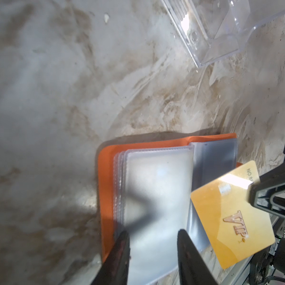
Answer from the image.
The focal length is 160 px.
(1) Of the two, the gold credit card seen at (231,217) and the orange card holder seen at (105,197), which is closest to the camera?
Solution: It's the orange card holder.
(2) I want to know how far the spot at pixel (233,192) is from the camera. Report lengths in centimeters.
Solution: It's roughly 12.0 centimeters from the lens.
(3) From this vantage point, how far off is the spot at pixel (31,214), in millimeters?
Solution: Looks like 74 millimeters.
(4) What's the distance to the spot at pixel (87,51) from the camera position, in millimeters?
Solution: Somewhere near 81 millimeters.
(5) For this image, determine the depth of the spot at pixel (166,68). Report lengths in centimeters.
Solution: That's 11.0 centimeters.
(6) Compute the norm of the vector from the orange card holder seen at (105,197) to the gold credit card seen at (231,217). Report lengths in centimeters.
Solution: I get 10.3 centimeters.
